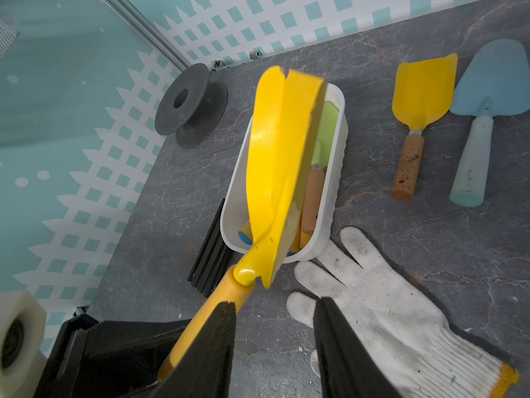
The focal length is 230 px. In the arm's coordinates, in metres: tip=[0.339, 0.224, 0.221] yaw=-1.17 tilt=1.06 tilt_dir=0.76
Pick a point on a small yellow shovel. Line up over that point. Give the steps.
Small yellow shovel: at (422, 95)
Where the gripper would land: (371, 320)
Error right in the image ≈ 0.113 m
Error up in the image ≈ 0.248 m
Image right, in the arm's axes = (cos(yaw), sin(yaw)) = (cos(-1.17), sin(-1.17)) = (0.390, -0.921)
Image up, in the arm's axes = (-sin(yaw), cos(yaw)) = (0.921, 0.390)
Move = error right × image right + error up × image up = 0.113 × (0.390, -0.921) + 0.248 × (0.921, 0.390) = (0.272, -0.007) m
Target = tip + move = (0.339, 0.224) + (0.272, -0.007) = (0.611, 0.217) m
Distance to move = √(0.272² + (-0.007)²) = 0.272 m
Lined up before moving (within 0.02 m)? 0.272 ≥ 0.02, so no
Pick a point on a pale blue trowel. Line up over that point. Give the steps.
Pale blue trowel: at (490, 81)
Where the gripper would land: (371, 320)
Error right in the image ≈ 0.177 m
Error up in the image ≈ 0.230 m
Image right, in the arm's axes = (cos(yaw), sin(yaw)) = (cos(-1.17), sin(-1.17)) = (0.390, -0.921)
Image up, in the arm's axes = (-sin(yaw), cos(yaw)) = (0.921, 0.390)
Move = error right × image right + error up × image up = 0.177 × (0.390, -0.921) + 0.230 × (0.921, 0.390) = (0.281, -0.073) m
Target = tip + move = (0.339, 0.224) + (0.281, -0.073) = (0.620, 0.151) m
Distance to move = √(0.281² + (-0.073)²) = 0.290 m
Lined up before moving (within 0.02 m)? 0.290 ≥ 0.02, so no
